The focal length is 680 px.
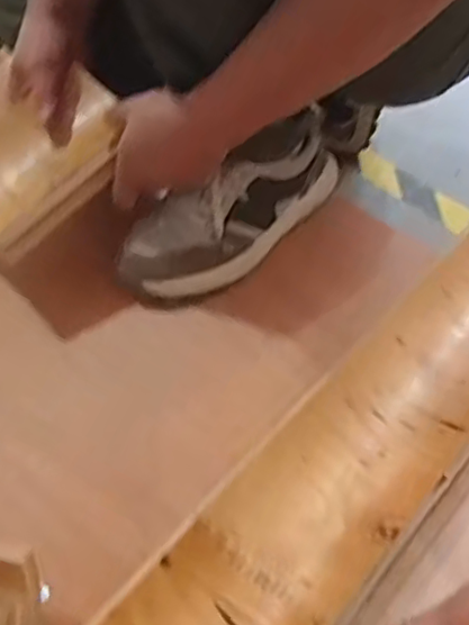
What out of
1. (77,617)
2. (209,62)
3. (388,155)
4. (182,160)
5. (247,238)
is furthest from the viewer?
(388,155)

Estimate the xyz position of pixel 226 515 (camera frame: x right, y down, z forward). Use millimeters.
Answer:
(-6, 165, 545)

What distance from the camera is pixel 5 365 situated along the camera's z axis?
2.190ft

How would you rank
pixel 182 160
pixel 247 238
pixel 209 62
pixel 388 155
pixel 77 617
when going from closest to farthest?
pixel 77 617, pixel 209 62, pixel 182 160, pixel 247 238, pixel 388 155

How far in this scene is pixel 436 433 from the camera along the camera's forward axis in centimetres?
59.3

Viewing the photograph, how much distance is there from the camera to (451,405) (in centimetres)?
60.6

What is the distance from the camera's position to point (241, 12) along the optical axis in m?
0.521

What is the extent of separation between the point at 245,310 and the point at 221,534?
25.6 centimetres

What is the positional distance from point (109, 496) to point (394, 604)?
0.255 meters

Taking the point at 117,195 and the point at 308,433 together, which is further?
the point at 117,195

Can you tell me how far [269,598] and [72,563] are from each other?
0.162 meters

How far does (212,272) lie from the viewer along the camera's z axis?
0.707 m

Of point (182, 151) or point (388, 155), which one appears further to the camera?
point (388, 155)

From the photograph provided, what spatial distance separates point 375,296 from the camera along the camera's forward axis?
0.761m

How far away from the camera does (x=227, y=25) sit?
0.533 metres

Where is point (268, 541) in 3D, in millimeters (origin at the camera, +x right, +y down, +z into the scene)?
(28, 185, 539)

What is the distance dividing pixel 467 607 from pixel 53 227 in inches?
19.58

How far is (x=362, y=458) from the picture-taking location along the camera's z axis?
1.923ft

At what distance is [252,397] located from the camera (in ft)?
2.107

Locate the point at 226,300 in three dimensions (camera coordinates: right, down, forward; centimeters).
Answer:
(-0.7, -1.1, 71.3)

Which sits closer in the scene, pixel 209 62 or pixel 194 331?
pixel 209 62

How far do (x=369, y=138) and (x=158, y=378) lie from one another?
57.6 centimetres

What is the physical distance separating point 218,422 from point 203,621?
0.596 ft
